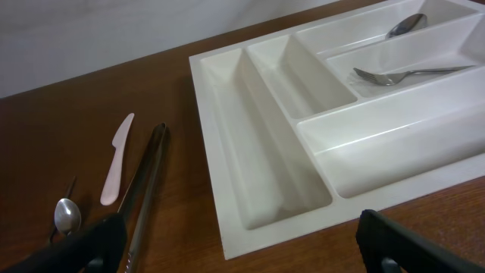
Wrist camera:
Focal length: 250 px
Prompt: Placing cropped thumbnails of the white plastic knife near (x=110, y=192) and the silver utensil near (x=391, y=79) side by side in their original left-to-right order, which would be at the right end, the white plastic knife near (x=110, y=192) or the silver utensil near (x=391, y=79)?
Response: The silver utensil

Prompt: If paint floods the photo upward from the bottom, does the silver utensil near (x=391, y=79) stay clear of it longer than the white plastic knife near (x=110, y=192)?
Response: Yes

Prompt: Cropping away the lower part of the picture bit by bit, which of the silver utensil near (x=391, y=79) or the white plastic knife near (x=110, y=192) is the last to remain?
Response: The silver utensil

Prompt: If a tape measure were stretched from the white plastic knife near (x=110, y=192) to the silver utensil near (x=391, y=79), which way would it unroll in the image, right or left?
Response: Right

